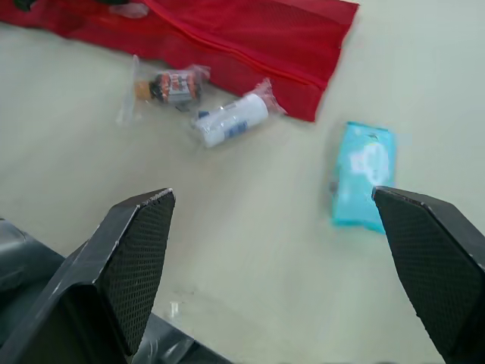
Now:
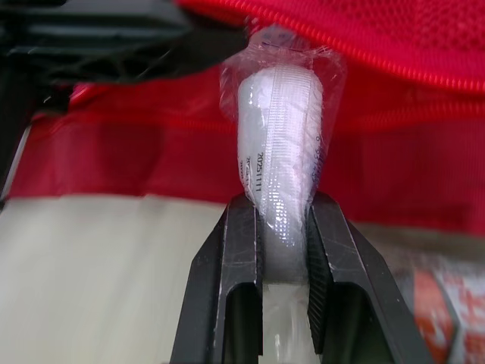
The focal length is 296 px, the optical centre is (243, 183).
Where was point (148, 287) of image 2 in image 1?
[78, 77]
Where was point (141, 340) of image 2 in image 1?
[68, 91]
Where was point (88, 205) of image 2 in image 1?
[58, 44]
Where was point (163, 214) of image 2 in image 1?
[94, 57]
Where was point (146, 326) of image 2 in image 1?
[72, 88]
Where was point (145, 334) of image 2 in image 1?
[71, 90]
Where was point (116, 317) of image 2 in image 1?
[59, 83]
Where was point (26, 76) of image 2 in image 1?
out of view
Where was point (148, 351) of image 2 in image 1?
[70, 94]
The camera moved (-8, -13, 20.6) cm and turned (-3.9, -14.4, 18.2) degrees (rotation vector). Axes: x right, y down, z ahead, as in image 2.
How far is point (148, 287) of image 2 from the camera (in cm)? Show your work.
Same point in image 1: (78, 77)
Lens distortion: small
Corrected for the turn = (78, 77) rotated by (3.9, 14.4, -18.2) degrees = (137, 108)
Disparity in y = 108 - 287 = -179 px
Pixels from centre = 108 - 183 = -75 px
Depth = (focal length · move down - pixels from centre · move ahead) / disparity = (296 · (-13) - (-75) · 20.6) / (-179) = (-3848 - (-1545)) / (-179) = -2303 / (-179) = 12.9 cm
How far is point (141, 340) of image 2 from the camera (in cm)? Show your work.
Same point in image 1: (68, 91)
Lens distortion: small
Corrected for the turn = (68, 91) rotated by (3.9, 14.4, -18.2) degrees = (134, 124)
Disparity in y = 124 - 340 = -216 px
Pixels from centre = 124 - 183 = -59 px
Depth = (focal length · move down - pixels from centre · move ahead) / disparity = (296 · (-13) - (-59) · 20.6) / (-216) = (-3848 - (-1215.4)) / (-216) = -2632.6 / (-216) = 12.2 cm
